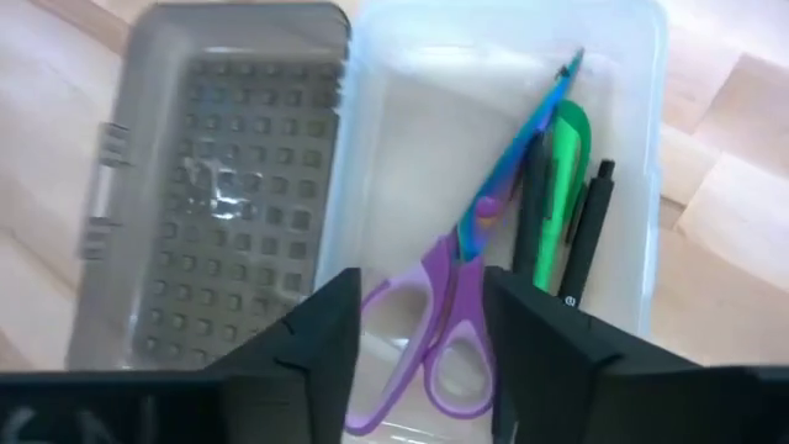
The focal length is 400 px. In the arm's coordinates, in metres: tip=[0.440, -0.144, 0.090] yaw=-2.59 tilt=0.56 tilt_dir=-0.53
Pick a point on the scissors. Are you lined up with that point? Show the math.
Scissors: at (462, 284)
Going straight down, the gripper lands at: (466, 284)
Error right in the picture: about -0.002 m
Error up in the picture: about 0.000 m
Picture right, in the arm's axes = (cos(yaw), sin(yaw)) = (cos(-2.59), sin(-2.59)) = (-0.852, -0.524)
Picture up, in the arm's axes = (-sin(yaw), cos(yaw)) = (0.524, -0.852)
Move = error right * picture right + error up * picture up = -0.002 * (-0.852, -0.524) + 0.000 * (0.524, -0.852) = (0.002, 0.001) m
Goal = tip + move = (0.440, -0.144) + (0.002, 0.001) = (0.442, -0.143) m
Distance to move = sqrt(0.002^2 + 0.001^2) = 0.002 m
Lined up (within 0.02 m)? 0.002 < 0.02, so yes
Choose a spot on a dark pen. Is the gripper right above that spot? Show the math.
Dark pen: at (591, 228)
Going straight down, the gripper lands at: (466, 284)
Error right in the picture: about 0.056 m
Error up in the picture: about 0.026 m
Picture right, in the arm's axes = (cos(yaw), sin(yaw)) = (cos(-2.59), sin(-2.59)) = (-0.852, -0.524)
Picture up, in the arm's axes = (-sin(yaw), cos(yaw)) = (0.524, -0.852)
Move = error right * picture right + error up * picture up = 0.056 * (-0.852, -0.524) + 0.026 * (0.524, -0.852) = (-0.034, -0.051) m
Goal = tip + move = (0.440, -0.144) + (-0.034, -0.051) = (0.406, -0.195) m
Distance to move = sqrt((-0.034)^2 + (-0.051)^2) = 0.061 m
Lined up (within 0.02 m)? 0.061 >= 0.02, so no
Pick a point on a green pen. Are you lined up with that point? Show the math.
Green pen: at (566, 185)
Going straight down, the gripper lands at: (466, 284)
Error right in the picture: about 0.045 m
Error up in the picture: about 0.045 m
Picture right, in the arm's axes = (cos(yaw), sin(yaw)) = (cos(-2.59), sin(-2.59)) = (-0.852, -0.524)
Picture up, in the arm's axes = (-sin(yaw), cos(yaw)) = (0.524, -0.852)
Move = error right * picture right + error up * picture up = 0.045 * (-0.852, -0.524) + 0.045 * (0.524, -0.852) = (-0.015, -0.062) m
Goal = tip + move = (0.440, -0.144) + (-0.015, -0.062) = (0.425, -0.206) m
Distance to move = sqrt((-0.015)^2 + (-0.062)^2) = 0.064 m
Lined up (within 0.02 m)? 0.064 >= 0.02, so no
